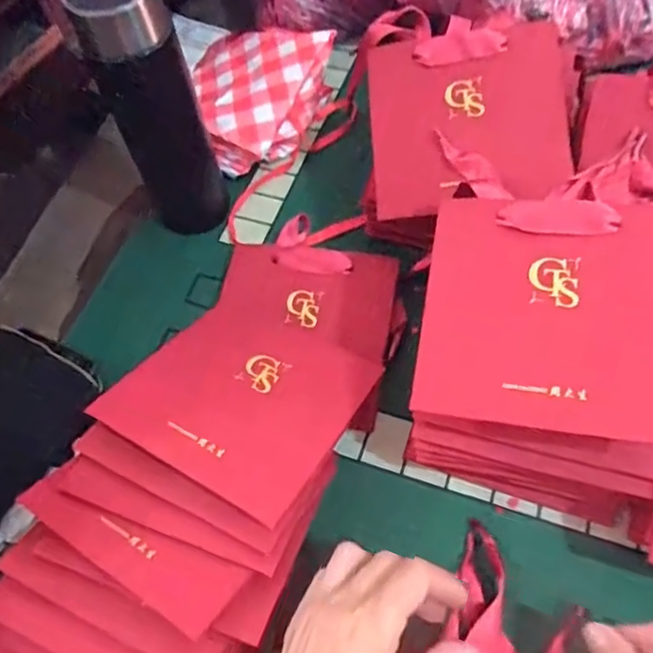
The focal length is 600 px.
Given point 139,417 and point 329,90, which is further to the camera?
point 329,90

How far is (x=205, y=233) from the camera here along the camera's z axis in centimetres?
53.1

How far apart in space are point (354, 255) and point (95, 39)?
0.233 m

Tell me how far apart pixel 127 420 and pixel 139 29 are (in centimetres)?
25.1

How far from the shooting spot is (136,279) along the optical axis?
516 millimetres

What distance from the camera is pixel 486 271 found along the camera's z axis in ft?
1.158

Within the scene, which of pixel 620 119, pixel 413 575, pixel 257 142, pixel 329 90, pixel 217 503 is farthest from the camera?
pixel 329 90

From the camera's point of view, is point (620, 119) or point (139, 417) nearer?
point (139, 417)

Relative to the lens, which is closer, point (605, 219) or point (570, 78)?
point (605, 219)

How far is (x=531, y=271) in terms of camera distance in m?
0.349

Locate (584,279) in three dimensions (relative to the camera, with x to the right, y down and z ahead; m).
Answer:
(0.147, -0.026, 0.341)

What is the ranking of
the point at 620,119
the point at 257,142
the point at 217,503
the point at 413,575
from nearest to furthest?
the point at 413,575 < the point at 217,503 < the point at 620,119 < the point at 257,142

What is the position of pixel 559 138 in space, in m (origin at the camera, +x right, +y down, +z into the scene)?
(0.167, -0.135, 0.431)

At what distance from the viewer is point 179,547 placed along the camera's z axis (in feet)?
1.109

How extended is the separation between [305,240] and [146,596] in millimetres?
296

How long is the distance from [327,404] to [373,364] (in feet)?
0.189

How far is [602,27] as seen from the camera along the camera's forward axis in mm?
562

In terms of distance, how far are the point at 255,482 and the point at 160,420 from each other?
71mm

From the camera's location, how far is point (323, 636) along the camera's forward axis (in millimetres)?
290

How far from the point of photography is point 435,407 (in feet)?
1.076

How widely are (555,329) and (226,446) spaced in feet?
0.667

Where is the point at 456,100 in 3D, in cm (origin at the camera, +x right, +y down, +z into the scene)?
(9.7, -16.9, 44.8)

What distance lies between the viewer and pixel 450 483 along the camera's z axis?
1.357ft
